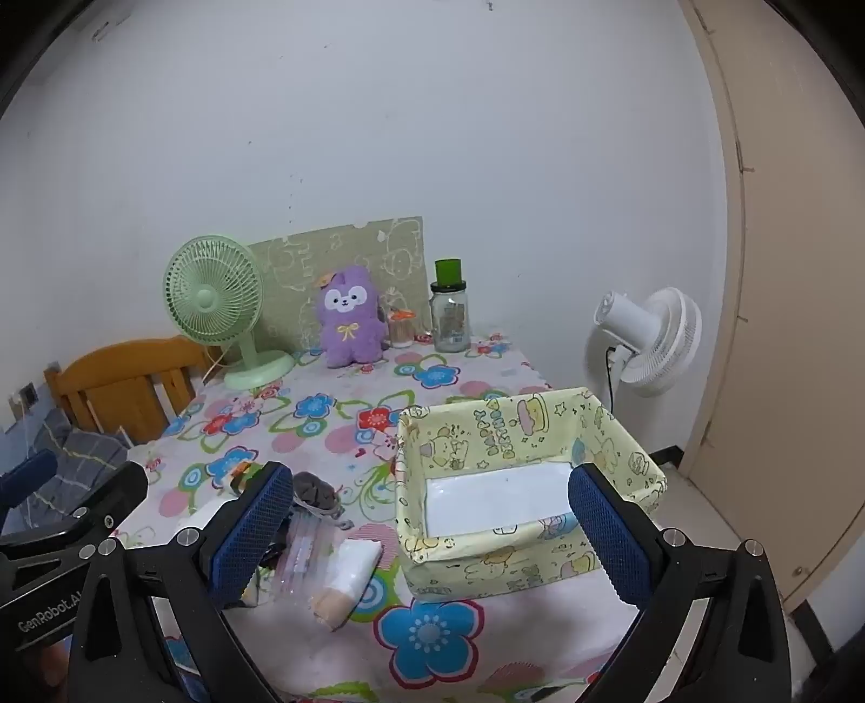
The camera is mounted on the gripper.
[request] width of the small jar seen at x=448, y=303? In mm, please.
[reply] 74 mm or so.
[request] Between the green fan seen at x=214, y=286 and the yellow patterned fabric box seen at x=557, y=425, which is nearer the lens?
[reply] That would be the yellow patterned fabric box.
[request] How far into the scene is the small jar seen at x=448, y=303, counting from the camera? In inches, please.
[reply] Depth: 25.3 in.
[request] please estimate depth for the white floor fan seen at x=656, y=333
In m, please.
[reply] I'd estimate 0.651 m.
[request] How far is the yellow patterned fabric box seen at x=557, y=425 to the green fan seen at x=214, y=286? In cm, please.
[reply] 57.2 cm
